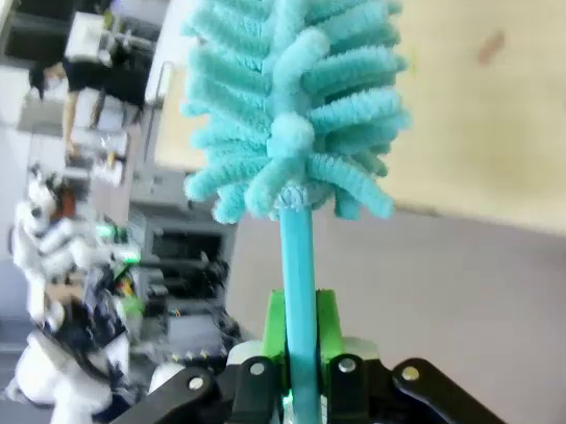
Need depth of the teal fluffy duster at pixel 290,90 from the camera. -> ~4.1 inches.
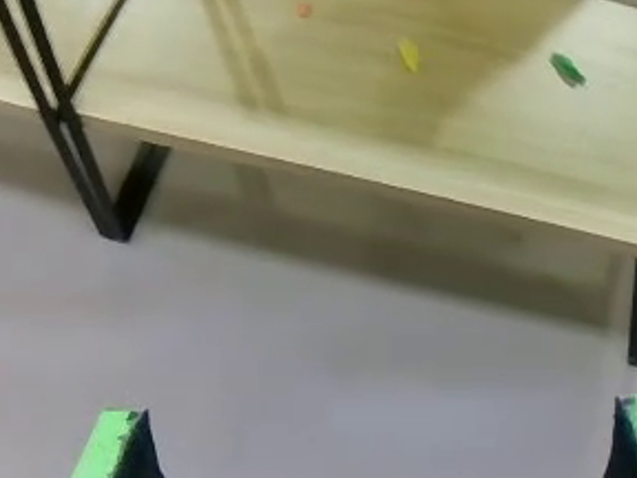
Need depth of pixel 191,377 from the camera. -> ~21.8 inches.
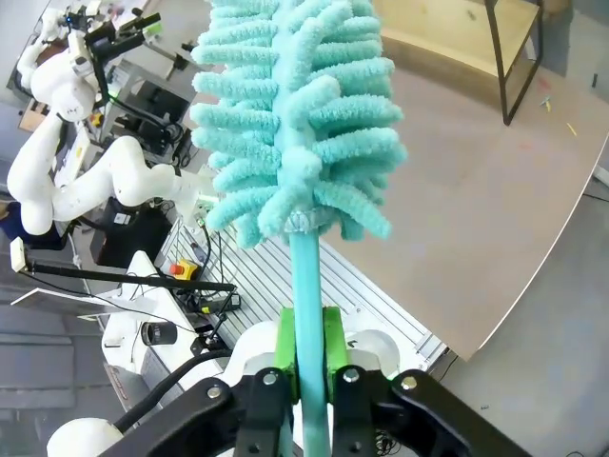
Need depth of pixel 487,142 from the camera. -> ~24.0 inches.
